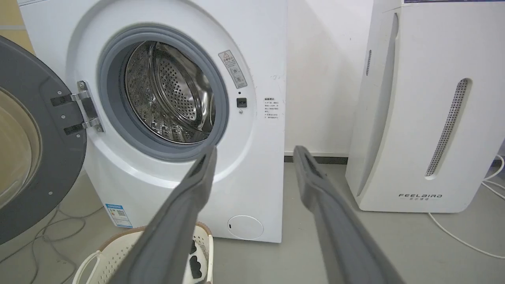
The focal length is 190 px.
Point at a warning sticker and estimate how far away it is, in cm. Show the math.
Position in the image: (233, 68)
Endpoints: (223, 51), (243, 86)
Span in pixels = sqrt((243 - 223)^2 + (86 - 51)^2) = 40 px
Physical span ≈ 8.0 cm
Distance = focal length * physical span / span in pixels = 190 * 8.0 / 40 = 38.0 cm
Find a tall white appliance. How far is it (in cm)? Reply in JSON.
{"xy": [418, 118], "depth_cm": 51.5}
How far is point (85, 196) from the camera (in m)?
0.92
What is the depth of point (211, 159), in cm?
10.0
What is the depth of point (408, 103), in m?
0.50
